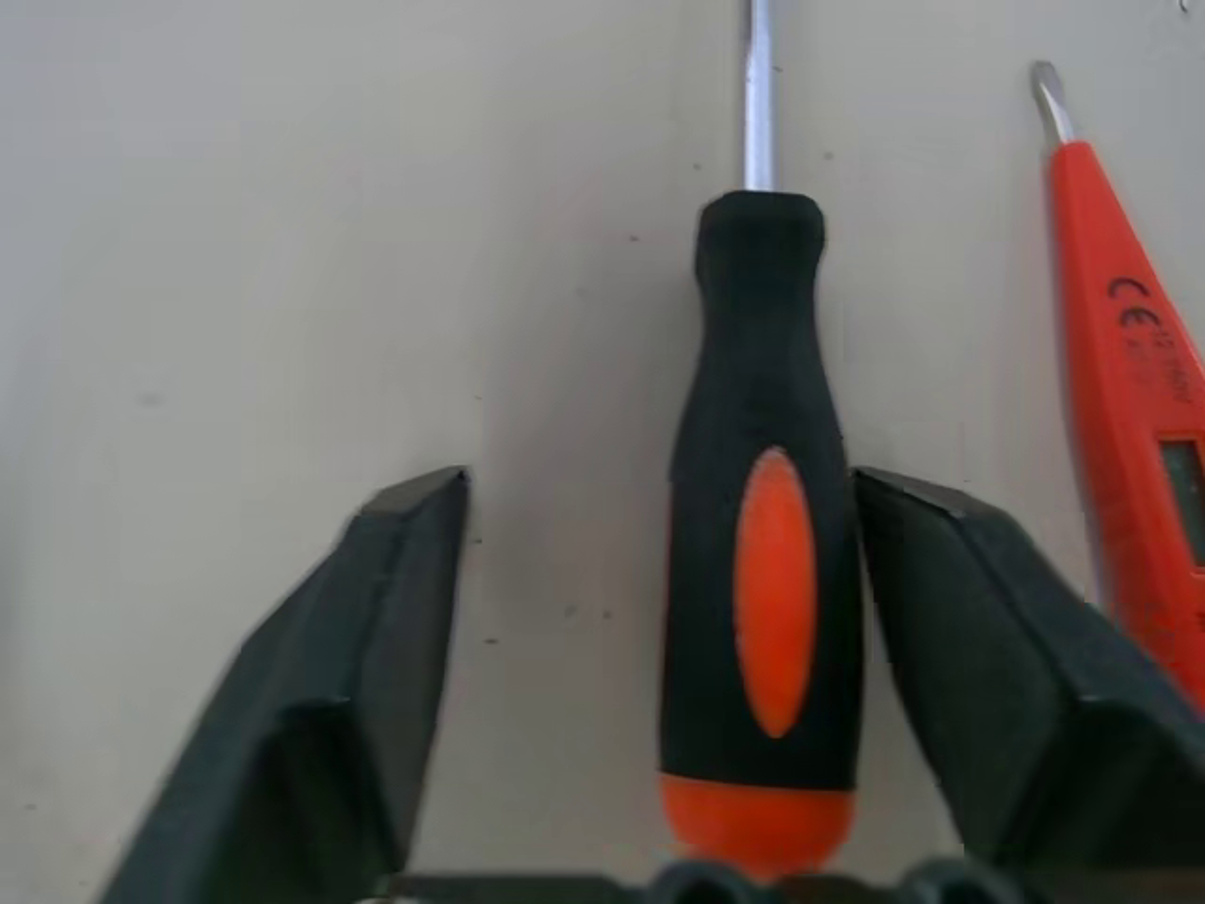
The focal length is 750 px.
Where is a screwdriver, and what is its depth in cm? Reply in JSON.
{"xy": [763, 567], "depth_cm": 8.5}
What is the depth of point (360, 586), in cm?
6.8
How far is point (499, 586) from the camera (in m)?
0.103
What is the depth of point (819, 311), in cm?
11.4
